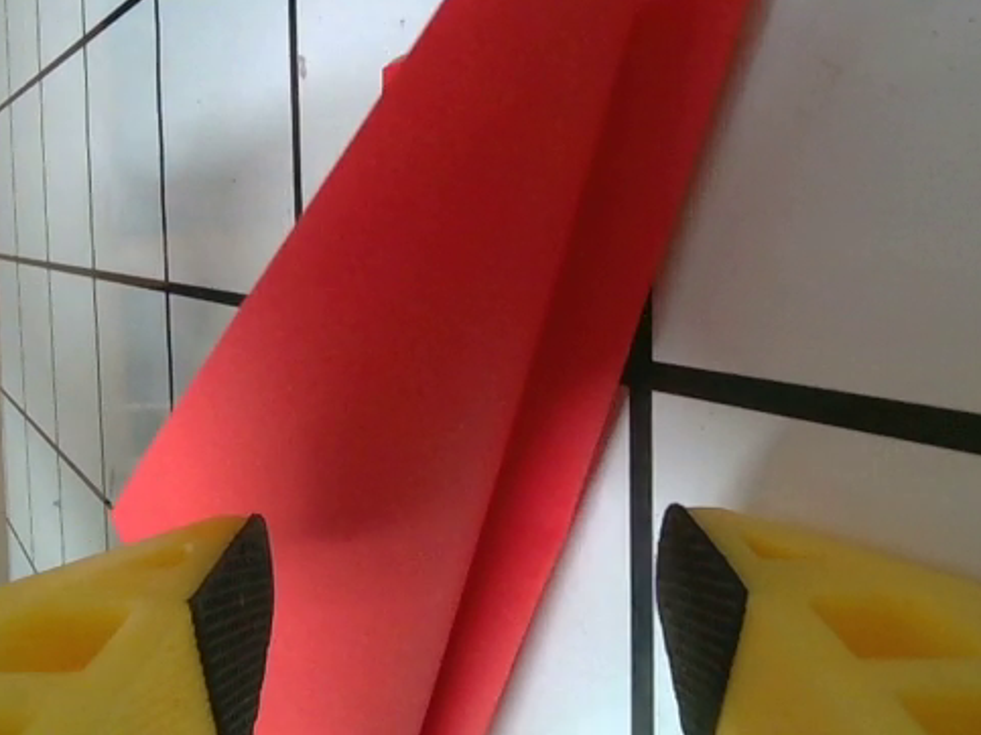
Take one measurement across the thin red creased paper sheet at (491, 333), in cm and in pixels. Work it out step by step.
Actual span ≈ 4.9 cm
Opposite edges: (298, 225), (615, 403)
Span in pixels = √((615 - 298)² + (403 - 225)²) = 364 px
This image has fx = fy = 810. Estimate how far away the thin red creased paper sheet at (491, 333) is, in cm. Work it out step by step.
Depth = focal length × actual span / span in pixels = 810 × 4.9 / 364 = 10.9 cm
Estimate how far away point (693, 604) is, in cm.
8.1
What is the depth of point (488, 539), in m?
0.12
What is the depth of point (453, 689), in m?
0.13
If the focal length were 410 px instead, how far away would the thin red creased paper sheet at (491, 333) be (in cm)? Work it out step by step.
Depth = focal length × actual span / span in pixels = 410 × 4.9 / 364 = 5.5 cm
